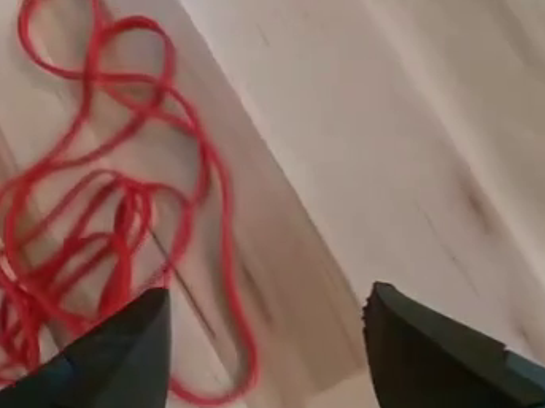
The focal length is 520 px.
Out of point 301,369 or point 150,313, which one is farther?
point 301,369

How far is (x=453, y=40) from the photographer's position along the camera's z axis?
0.492 feet

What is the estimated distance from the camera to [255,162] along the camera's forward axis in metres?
0.153

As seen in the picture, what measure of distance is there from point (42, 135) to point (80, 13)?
4.1 centimetres

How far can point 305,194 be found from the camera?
151 mm

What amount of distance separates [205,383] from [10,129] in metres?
0.102

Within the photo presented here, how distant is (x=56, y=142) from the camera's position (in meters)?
0.159

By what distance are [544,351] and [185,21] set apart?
139mm

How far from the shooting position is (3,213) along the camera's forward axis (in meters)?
0.159

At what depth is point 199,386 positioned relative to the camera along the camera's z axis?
0.495ft

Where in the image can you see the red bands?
(81,219)

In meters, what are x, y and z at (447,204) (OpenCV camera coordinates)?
(0.048, 0.000, 0.148)

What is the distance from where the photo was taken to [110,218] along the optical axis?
156 millimetres

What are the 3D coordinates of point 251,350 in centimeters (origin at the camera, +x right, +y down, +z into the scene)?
(-0.6, 4.3, 14.9)

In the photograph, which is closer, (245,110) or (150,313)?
(150,313)

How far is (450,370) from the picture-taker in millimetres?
74

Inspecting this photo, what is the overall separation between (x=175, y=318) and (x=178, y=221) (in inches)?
1.15
